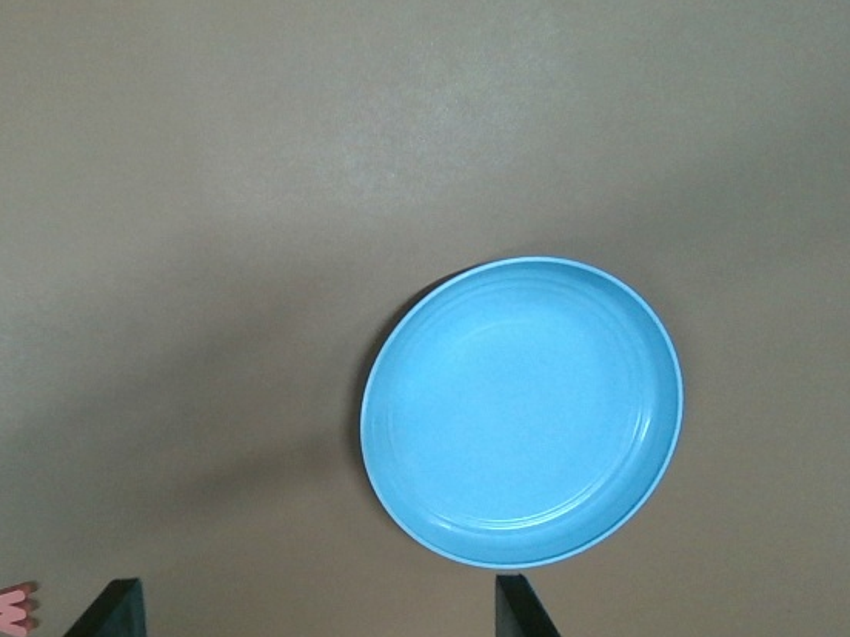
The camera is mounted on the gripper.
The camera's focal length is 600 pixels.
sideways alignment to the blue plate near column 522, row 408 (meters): right: 0.115
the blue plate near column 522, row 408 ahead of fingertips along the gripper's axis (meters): 0.214
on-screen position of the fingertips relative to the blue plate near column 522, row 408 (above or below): below
